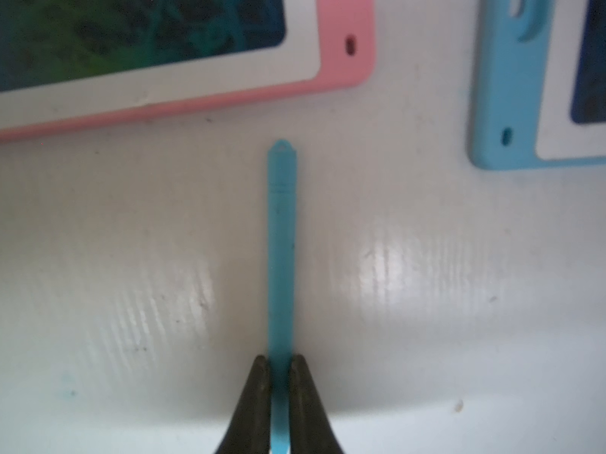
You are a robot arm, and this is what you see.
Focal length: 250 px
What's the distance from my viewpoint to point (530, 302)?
roughly 0.096m
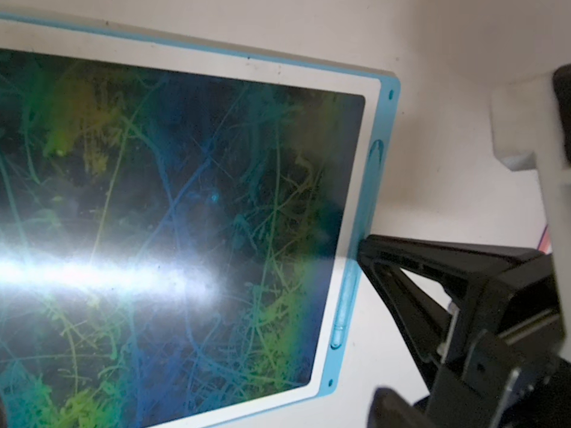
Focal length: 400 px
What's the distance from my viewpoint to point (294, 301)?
roughly 0.242m
